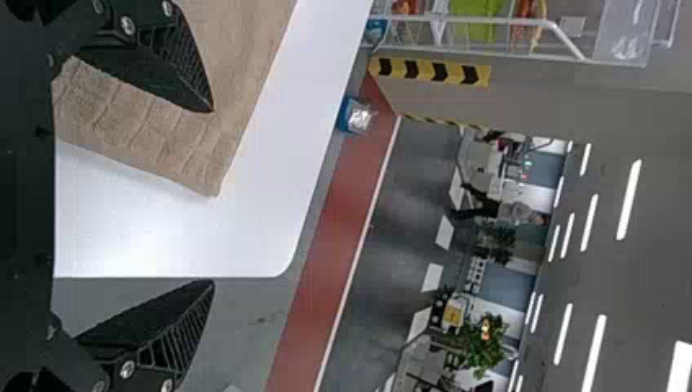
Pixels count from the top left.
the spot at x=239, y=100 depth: 380 millimetres.
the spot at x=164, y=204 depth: 339 millimetres.
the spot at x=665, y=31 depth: 1669 millimetres.
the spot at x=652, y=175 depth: 4821 millimetres.
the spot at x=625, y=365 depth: 4097 millimetres.
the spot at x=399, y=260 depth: 4446 millimetres.
